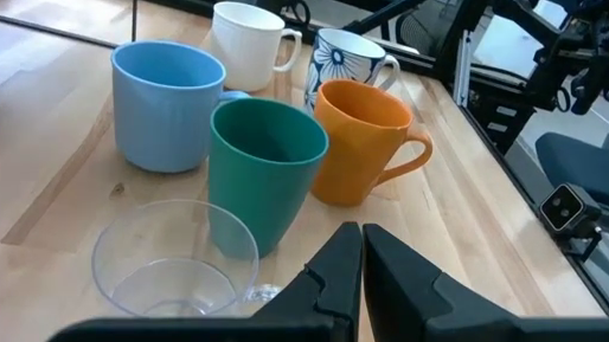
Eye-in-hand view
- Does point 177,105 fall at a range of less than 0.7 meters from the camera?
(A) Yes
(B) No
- A
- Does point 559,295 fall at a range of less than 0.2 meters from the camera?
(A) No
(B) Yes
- A
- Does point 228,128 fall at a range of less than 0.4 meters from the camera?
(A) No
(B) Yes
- B
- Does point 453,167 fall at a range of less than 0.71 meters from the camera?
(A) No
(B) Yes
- B
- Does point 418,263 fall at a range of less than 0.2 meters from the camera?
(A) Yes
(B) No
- A
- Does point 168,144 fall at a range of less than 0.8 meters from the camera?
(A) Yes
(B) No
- A
